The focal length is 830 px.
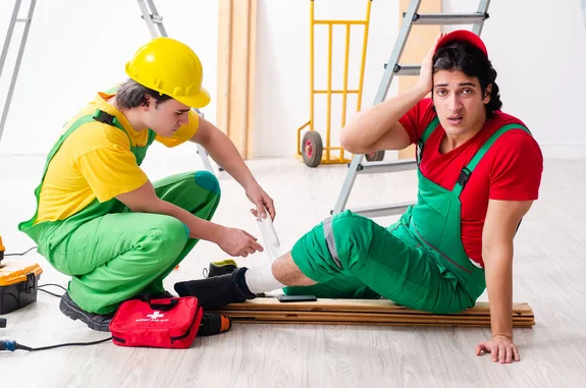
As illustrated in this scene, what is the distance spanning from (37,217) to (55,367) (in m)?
0.60

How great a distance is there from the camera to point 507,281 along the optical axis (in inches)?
97.3

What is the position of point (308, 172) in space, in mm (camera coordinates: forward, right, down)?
(6044, 111, -155)

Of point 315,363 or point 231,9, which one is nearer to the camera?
point 315,363

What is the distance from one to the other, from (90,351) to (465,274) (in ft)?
3.99

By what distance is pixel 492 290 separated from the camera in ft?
8.17

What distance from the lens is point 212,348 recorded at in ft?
8.61

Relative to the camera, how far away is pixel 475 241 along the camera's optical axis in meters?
2.63

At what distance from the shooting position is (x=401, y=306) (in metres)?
2.82

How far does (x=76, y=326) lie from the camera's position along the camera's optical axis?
9.31 feet

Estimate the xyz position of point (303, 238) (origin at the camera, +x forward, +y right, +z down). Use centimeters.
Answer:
(260, 3, 14)

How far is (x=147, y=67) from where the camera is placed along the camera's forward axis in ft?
8.83

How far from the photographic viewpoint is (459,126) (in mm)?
2542

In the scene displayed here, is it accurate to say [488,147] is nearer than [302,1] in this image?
Yes

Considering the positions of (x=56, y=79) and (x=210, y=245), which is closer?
(x=210, y=245)

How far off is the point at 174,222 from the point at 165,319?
1.02 feet

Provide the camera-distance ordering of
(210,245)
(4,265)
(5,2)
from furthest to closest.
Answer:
(5,2) → (210,245) → (4,265)

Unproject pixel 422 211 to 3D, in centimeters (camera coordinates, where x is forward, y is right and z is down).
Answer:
(275, 43, 6)

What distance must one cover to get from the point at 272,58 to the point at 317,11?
0.51 metres

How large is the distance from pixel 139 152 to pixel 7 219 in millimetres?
1752

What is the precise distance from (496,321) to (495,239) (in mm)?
264

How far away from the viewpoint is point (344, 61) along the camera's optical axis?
6.43 metres

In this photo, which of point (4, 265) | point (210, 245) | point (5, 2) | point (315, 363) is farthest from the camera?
point (5, 2)
